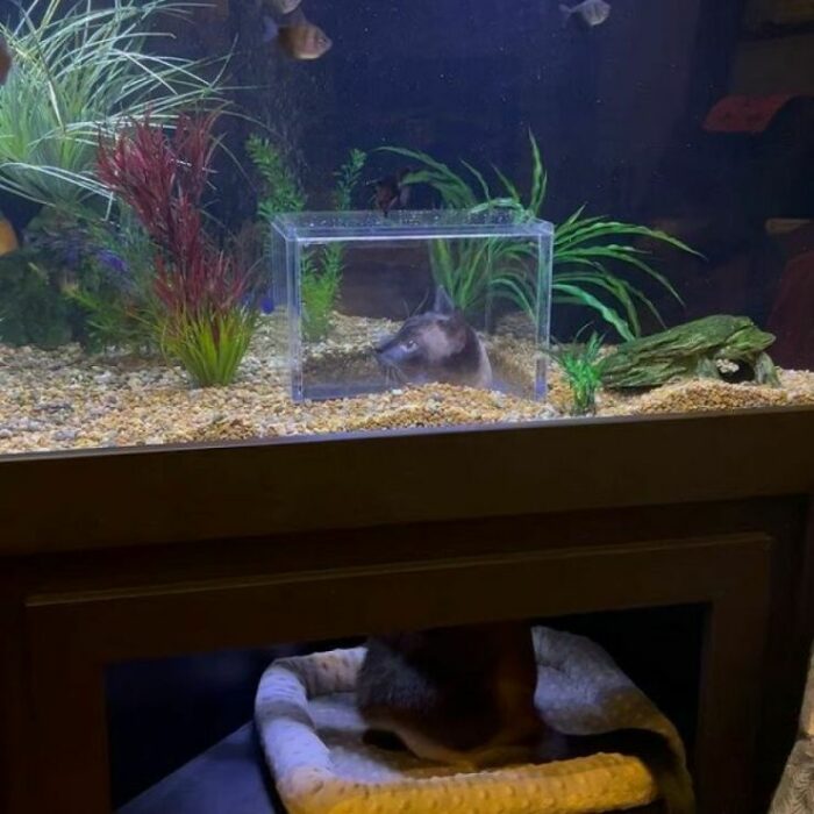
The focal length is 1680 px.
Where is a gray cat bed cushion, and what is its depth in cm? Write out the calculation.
Position in the image: (422, 787)
Edges: (262, 742), (677, 738)
Apparent size = √((677 - 262)² + (742 - 738)²) = 415 px
True size ≈ 46.2 cm
Distance from the camera = focal length × true size / apparent size = 1680 × 46.2 / 415 = 187.0 cm
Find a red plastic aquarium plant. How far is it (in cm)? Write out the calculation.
Position in the image: (181, 243)
Edges: (144, 118), (223, 383)
Apparent size = √((223 - 144)² + (383 - 118)²) = 277 px
True size ≈ 30.3 cm
Distance from the camera = focal length × true size / apparent size = 1680 × 30.3 / 277 = 183.8 cm
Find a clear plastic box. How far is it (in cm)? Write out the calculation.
Position in the image: (413, 300)
Edges: (276, 298), (550, 302)
Apparent size = √((550 - 276)² + (302 - 298)²) = 274 px
True size ≈ 30.4 cm
Distance from the camera = focal length × true size / apparent size = 1680 × 30.4 / 274 = 186.4 cm
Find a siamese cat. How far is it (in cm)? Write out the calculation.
Position in the image: (485, 706)
Edges: (362, 664), (690, 778)
Apparent size = √((690 - 362)² + (778 - 664)²) = 347 px
True size ≈ 40.4 cm
Distance from the camera = focal length × true size / apparent size = 1680 × 40.4 / 347 = 195.6 cm
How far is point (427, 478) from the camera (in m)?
1.65
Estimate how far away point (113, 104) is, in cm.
187.6
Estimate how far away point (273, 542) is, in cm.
165.2
